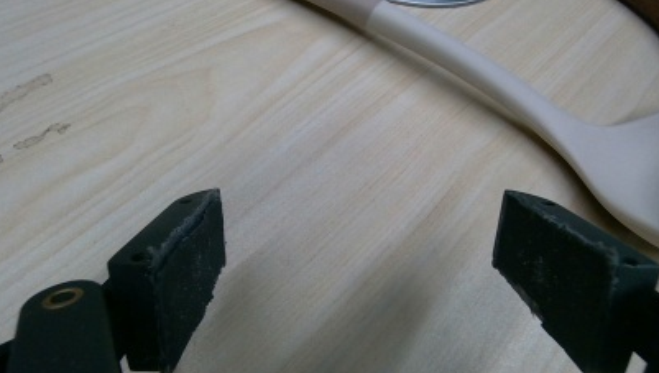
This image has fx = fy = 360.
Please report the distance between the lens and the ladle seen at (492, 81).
I'd say 15.2 centimetres.
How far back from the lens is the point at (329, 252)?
12.4 centimetres.
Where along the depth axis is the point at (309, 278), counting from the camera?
Depth: 11.9 centimetres.
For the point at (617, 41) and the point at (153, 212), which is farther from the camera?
The point at (617, 41) is the more distant one.
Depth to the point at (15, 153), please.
Somewhere near 12.8 centimetres.
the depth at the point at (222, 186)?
Roughly 13.1 centimetres from the viewpoint.
